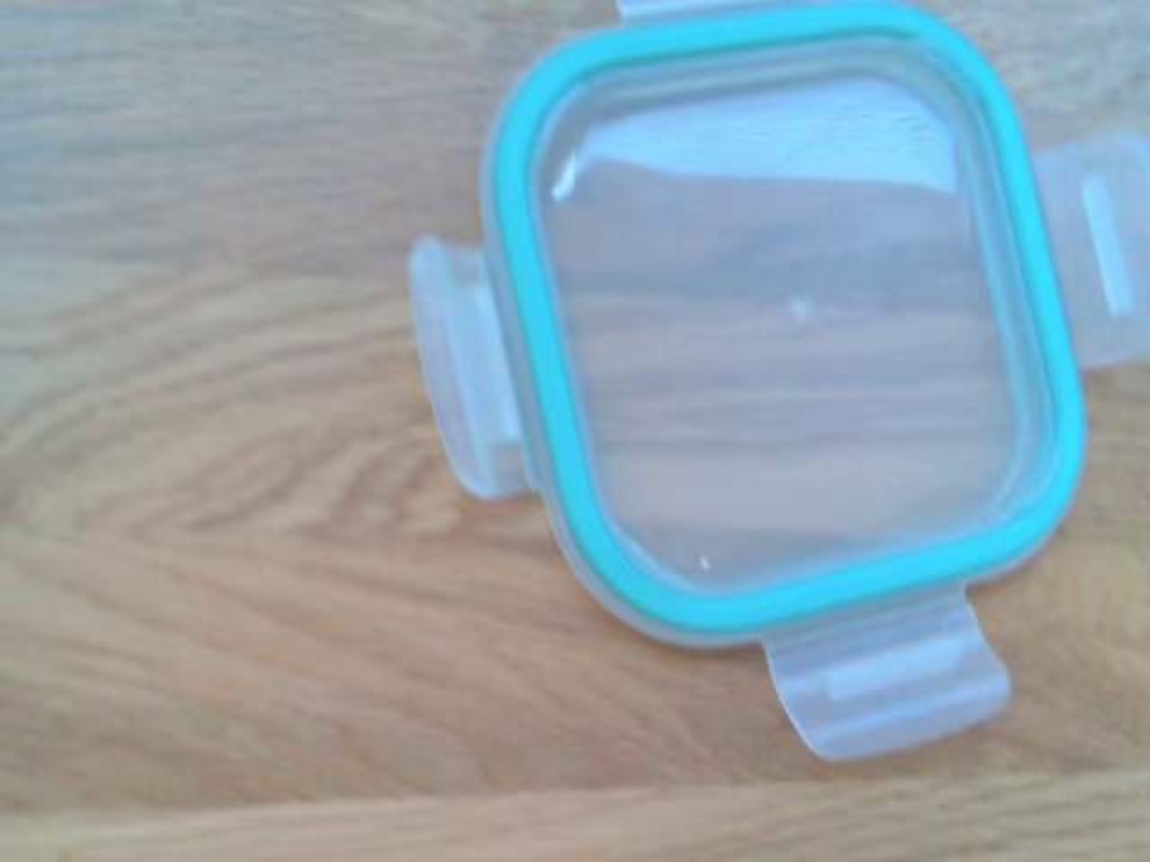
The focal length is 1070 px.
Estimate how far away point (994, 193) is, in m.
0.26
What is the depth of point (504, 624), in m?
0.23
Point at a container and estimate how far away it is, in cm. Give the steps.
Pixel: (777, 318)
Edges: (487, 158), (1071, 500)
Apparent size = √((1071 − 487)² + (500 − 158)²) = 677 px
Actual size ≈ 15.2 cm
Distance = focal length × actual size ÷ apparent size = 1070 × 15.2 ÷ 677 = 24.0 cm
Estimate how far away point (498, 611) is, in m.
0.23
